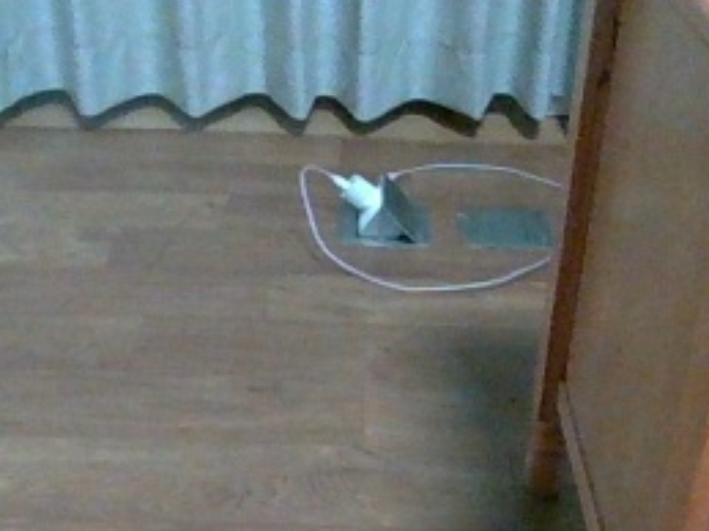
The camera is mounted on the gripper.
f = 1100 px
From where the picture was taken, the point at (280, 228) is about 144.7 centimetres away.
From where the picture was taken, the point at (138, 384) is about 111.0 centimetres away.
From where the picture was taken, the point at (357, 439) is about 103.7 centimetres away.
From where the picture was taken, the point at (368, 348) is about 118.6 centimetres away.
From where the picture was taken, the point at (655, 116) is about 58.9 centimetres away.
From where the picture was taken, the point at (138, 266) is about 134.2 centimetres away.
